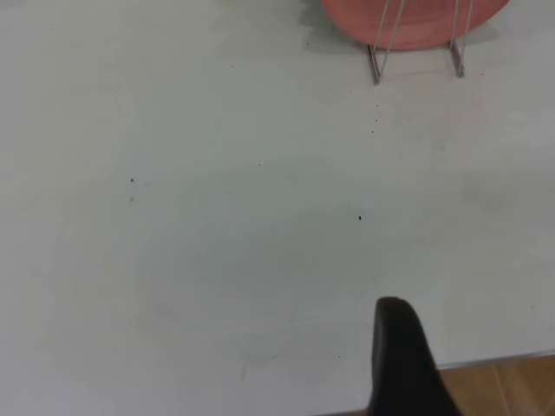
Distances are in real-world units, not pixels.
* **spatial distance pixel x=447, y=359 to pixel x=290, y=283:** 13.5 centimeters
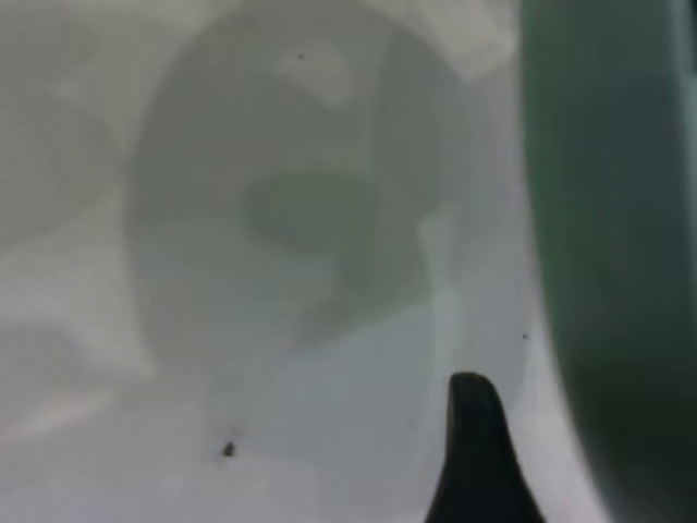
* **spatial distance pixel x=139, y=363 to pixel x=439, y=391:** 12.2 centimeters
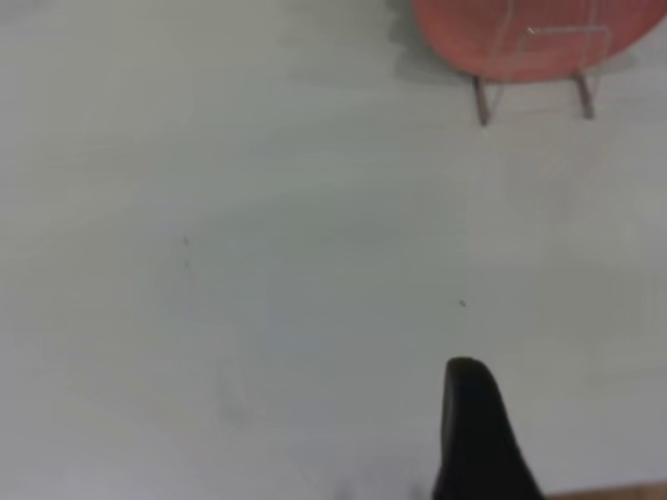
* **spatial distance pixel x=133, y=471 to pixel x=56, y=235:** 19.7 centimeters
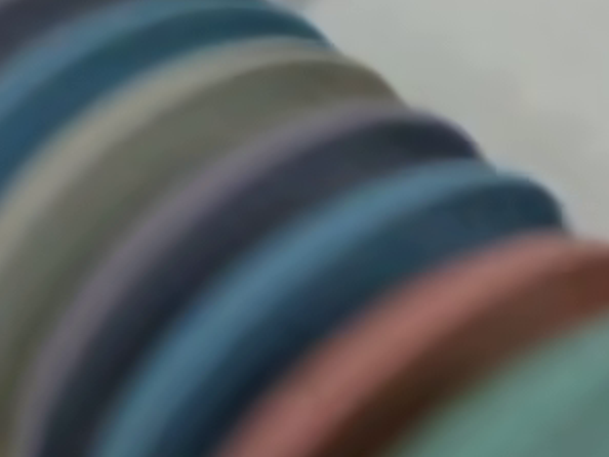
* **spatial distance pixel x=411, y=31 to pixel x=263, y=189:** 25.5 centimeters
